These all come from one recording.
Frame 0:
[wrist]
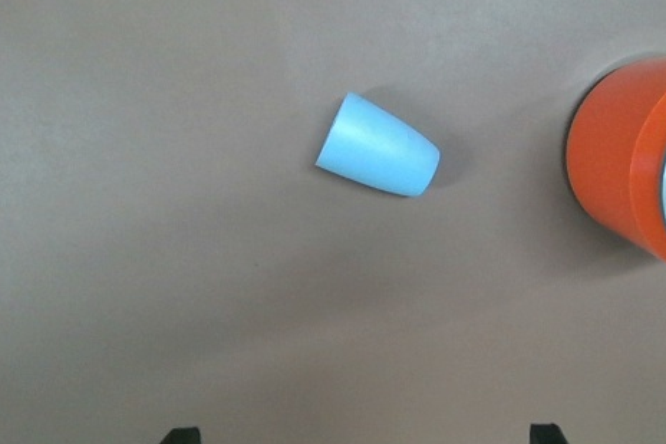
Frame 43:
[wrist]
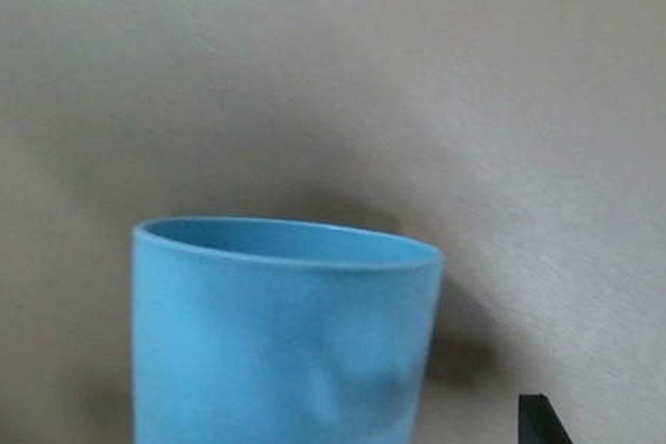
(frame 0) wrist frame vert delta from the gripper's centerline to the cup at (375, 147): Up: 4 inches.
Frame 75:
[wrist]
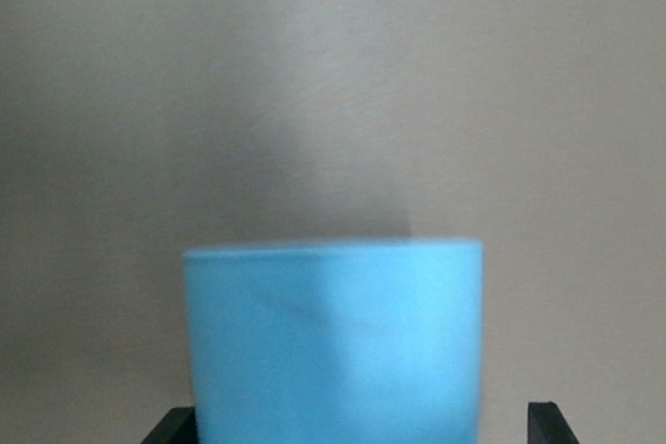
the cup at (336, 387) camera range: 5 inches.
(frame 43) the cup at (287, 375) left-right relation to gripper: Left.
